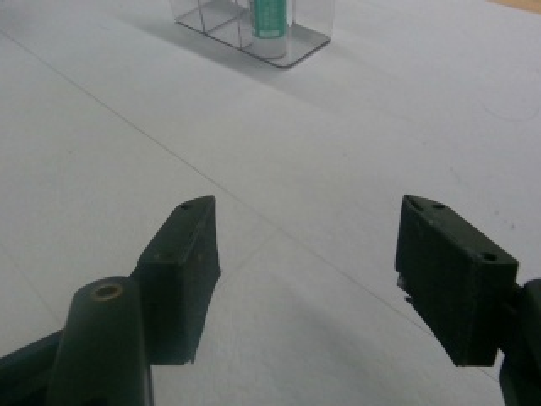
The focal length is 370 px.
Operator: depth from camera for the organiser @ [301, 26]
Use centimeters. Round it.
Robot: about 28 centimeters
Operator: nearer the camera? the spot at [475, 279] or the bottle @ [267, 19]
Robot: the spot at [475, 279]
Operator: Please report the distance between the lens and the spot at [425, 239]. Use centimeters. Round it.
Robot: about 9 centimeters
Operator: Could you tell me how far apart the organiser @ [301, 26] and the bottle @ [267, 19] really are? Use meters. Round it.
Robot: about 0.04 meters
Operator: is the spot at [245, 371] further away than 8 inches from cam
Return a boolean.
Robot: false
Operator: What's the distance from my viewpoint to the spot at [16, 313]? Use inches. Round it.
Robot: about 6 inches
